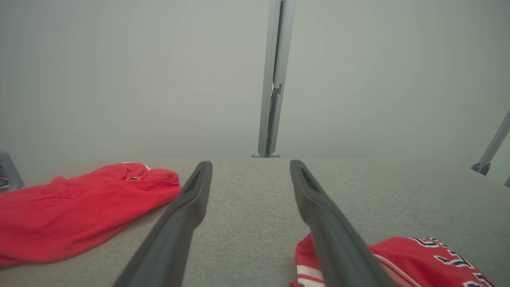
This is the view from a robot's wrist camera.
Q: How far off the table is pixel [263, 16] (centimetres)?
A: Pixel [263, 16] is 31.9 cm above the table.
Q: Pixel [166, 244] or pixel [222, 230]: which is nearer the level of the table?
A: The one that's lower is pixel [222, 230].
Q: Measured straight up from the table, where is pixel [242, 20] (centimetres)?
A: Pixel [242, 20] is 30.4 cm above the table.
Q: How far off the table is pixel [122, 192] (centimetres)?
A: Measured up from the table, pixel [122, 192] is at 3.2 cm.
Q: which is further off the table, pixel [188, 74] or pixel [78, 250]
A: The one that's higher is pixel [188, 74].
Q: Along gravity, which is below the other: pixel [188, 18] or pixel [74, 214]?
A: The one that's lower is pixel [74, 214].
